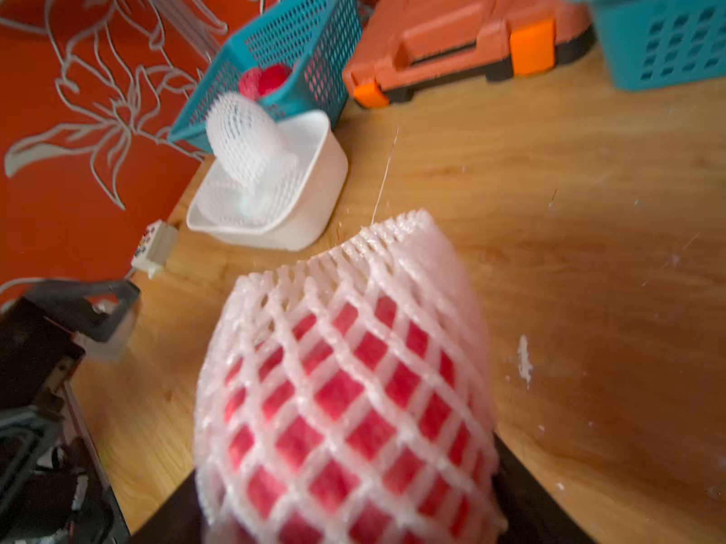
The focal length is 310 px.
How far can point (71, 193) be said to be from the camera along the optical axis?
1.915 ft

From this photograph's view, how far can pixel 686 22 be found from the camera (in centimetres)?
18.8

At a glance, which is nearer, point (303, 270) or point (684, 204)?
point (303, 270)

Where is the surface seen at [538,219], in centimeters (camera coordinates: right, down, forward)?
(13.8, -3.9, 24.1)

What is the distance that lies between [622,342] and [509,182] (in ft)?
0.47

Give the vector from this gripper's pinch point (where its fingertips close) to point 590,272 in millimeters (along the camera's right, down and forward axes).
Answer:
(154, -49, 112)

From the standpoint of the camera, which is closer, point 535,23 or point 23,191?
point 535,23

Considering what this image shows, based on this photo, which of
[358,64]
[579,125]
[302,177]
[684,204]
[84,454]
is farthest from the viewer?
[84,454]

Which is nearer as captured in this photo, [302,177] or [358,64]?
[302,177]

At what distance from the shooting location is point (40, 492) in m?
0.36

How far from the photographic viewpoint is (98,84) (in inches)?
23.10

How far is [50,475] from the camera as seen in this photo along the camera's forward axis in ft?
1.21

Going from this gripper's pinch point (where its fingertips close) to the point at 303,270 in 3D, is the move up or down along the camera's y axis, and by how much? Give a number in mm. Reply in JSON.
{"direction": "up", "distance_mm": 49}

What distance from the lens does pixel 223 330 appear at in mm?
74

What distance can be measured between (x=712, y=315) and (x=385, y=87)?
1.161 ft

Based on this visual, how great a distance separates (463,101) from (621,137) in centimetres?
16.2

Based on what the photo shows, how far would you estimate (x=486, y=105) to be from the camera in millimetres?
321

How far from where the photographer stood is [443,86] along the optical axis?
1.215 ft

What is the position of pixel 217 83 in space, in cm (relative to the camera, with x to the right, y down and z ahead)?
(-29.6, -35.9, 61.1)

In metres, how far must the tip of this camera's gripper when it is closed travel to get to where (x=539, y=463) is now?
0.15

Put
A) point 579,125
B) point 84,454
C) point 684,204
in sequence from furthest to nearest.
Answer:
point 84,454, point 579,125, point 684,204

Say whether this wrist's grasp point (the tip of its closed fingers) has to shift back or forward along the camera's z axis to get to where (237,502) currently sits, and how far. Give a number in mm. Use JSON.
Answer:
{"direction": "back", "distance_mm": 44}

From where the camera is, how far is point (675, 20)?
19.1cm

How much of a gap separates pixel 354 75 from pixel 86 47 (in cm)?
56.9

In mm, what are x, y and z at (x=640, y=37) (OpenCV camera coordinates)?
(186, -146, 202)

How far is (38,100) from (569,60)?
818 millimetres

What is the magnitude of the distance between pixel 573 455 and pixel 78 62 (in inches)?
35.19
